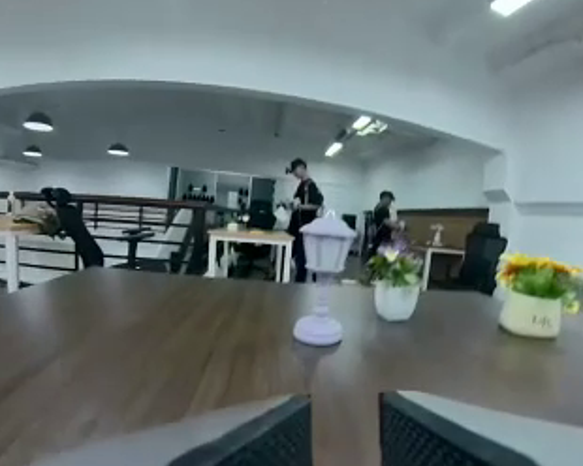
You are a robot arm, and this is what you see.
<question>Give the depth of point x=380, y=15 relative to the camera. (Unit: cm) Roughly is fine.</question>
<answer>262cm</answer>
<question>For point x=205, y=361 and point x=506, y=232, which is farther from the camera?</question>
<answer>point x=506, y=232</answer>
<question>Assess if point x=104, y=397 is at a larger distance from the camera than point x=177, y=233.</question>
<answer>no</answer>
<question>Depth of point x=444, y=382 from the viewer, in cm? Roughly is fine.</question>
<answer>28cm</answer>
